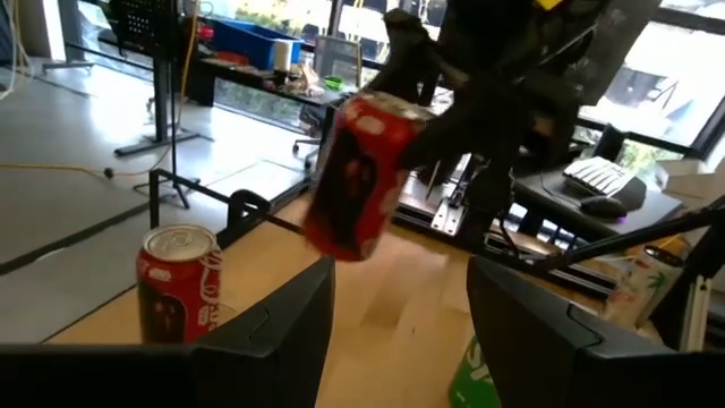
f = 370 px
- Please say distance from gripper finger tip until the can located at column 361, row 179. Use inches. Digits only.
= 5.8
